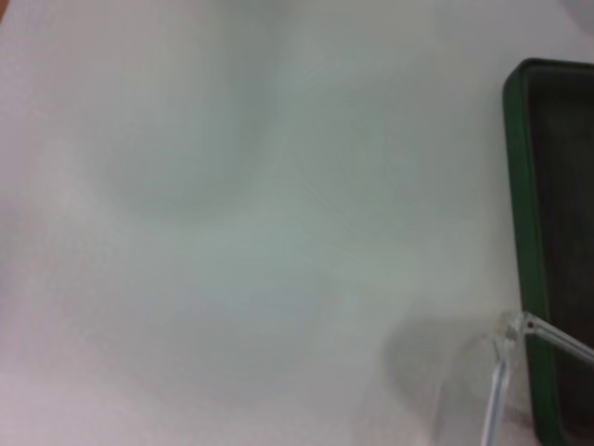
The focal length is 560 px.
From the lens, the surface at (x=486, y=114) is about 0.26 m away.
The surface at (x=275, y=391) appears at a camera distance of 0.22 m.
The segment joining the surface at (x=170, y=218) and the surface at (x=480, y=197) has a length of 0.14 m.
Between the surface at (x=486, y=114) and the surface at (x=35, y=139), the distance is 0.20 m.
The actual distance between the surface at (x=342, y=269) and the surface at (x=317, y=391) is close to 0.05 m.
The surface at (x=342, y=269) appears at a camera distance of 0.23 m.
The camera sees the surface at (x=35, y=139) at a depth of 0.23 m.
